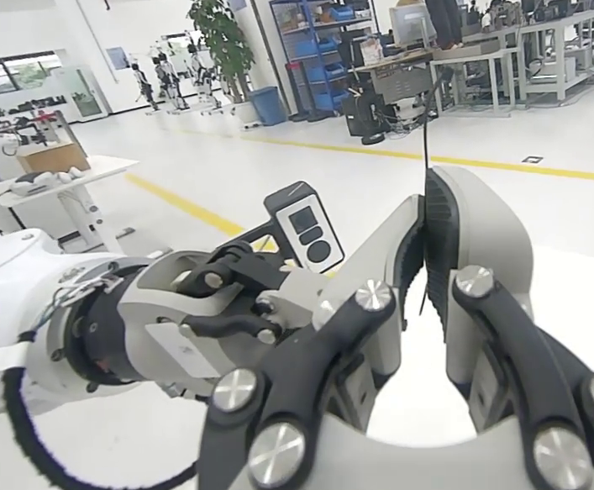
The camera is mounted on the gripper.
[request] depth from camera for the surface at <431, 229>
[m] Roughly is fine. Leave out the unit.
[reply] 0.10
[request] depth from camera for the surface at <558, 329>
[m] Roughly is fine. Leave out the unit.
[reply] 0.39
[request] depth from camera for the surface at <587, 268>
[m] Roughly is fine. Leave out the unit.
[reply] 0.44
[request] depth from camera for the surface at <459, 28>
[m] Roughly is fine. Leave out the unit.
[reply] 3.23
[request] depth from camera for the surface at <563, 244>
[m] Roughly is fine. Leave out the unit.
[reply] 1.44
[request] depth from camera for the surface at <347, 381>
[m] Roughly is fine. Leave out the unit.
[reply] 0.08
